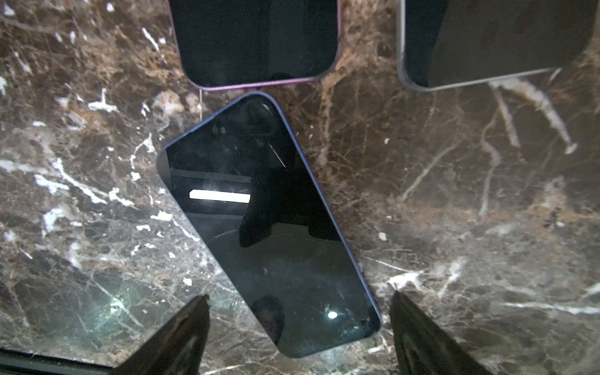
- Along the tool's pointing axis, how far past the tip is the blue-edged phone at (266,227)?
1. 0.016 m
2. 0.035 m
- 2.
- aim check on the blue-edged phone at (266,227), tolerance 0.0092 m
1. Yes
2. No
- 2.
